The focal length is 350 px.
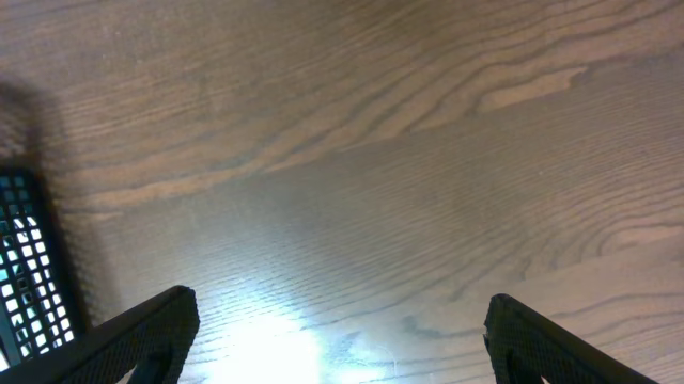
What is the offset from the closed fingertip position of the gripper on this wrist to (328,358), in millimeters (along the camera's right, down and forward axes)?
(-10, 139, 261)

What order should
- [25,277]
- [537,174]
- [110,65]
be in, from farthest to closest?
[537,174], [110,65], [25,277]

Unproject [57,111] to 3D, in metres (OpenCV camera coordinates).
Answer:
(-0.266, -0.075, 0.325)

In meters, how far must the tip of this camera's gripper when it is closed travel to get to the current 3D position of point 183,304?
0.041

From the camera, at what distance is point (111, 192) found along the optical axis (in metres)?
0.332

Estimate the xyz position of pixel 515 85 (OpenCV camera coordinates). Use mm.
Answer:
(178, -106, 347)

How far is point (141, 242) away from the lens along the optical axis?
33.7 cm

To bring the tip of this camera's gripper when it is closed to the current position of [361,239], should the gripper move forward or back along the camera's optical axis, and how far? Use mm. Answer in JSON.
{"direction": "forward", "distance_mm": 254}

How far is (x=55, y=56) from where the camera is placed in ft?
1.054

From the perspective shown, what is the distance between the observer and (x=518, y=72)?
1.136 feet

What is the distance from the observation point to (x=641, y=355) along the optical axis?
14.72 inches

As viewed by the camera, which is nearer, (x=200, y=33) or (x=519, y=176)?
(x=200, y=33)

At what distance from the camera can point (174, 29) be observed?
1.068 feet

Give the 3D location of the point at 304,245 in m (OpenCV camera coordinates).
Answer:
(-0.035, 0.055, 0.346)

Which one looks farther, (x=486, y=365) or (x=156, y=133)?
(x=486, y=365)

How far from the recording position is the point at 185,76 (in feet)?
1.080

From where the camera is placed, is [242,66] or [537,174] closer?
[242,66]

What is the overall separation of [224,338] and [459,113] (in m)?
0.327

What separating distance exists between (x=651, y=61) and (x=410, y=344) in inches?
15.04

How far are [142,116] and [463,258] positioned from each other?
347 mm

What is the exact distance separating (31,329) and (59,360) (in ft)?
1.003

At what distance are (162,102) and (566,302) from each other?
18.09 inches

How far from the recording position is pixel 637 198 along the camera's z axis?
36.1 centimetres

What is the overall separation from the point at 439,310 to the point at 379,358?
80 mm

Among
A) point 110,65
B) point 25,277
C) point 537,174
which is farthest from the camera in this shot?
point 537,174

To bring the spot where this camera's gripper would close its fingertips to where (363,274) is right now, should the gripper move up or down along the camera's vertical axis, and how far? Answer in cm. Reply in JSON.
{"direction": "down", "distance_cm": 5.1}

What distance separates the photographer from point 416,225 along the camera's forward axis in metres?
0.351
